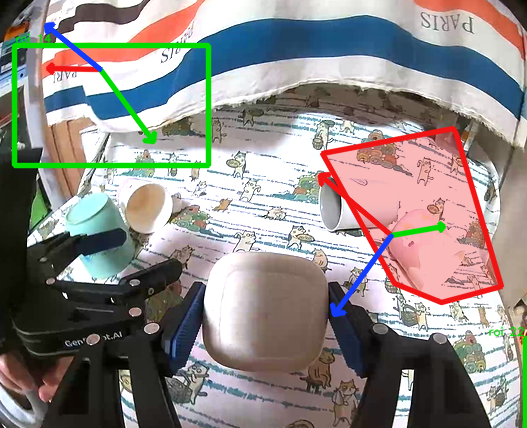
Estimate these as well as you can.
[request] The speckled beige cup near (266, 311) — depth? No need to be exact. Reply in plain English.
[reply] The speckled beige cup near (266, 311) appears at a camera distance of 9 centimeters.
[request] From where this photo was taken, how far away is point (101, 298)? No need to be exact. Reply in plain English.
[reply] Measured from the camera, point (101, 298) is 9 centimeters away.
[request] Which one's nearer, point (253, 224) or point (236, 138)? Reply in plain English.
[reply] Depth-wise, of point (253, 224) and point (236, 138), the nearer is point (253, 224).
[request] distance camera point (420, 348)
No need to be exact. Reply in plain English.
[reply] From the lens, point (420, 348) is about 6 centimeters away.
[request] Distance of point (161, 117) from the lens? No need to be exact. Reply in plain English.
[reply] The z-distance from the camera to point (161, 117) is 32 centimeters.
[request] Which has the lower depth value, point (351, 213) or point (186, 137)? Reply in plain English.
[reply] Looking at point (351, 213) and point (186, 137), what sits nearer the lens is point (351, 213).
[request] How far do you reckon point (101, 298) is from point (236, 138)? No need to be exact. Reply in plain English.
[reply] Measured in 3D, the distance from point (101, 298) to point (236, 138) is 35 centimeters.
